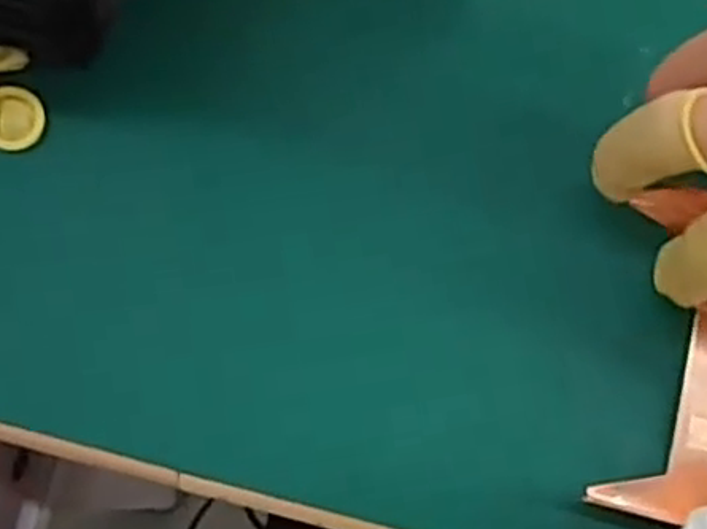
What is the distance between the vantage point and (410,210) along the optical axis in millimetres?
334

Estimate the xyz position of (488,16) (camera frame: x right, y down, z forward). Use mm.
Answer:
(44, -81, 325)

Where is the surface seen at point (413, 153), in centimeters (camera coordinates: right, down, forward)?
(2.0, -3.7, 33.3)

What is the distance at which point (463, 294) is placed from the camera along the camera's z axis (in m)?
0.328

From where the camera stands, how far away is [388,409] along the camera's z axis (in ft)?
1.060

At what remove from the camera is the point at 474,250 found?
33.1cm

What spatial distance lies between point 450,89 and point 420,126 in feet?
0.051

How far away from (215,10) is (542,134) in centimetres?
11.5

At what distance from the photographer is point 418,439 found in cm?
32.0

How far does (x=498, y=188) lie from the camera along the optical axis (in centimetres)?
33.1

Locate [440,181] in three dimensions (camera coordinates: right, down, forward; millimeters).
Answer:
(29, -28, 333)

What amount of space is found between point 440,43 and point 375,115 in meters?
0.032

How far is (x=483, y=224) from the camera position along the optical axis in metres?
0.331

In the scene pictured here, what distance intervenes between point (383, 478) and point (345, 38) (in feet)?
0.466

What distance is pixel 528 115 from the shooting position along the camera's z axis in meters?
0.331

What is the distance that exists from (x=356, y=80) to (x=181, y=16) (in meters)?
0.060

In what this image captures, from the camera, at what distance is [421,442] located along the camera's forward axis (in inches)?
12.57
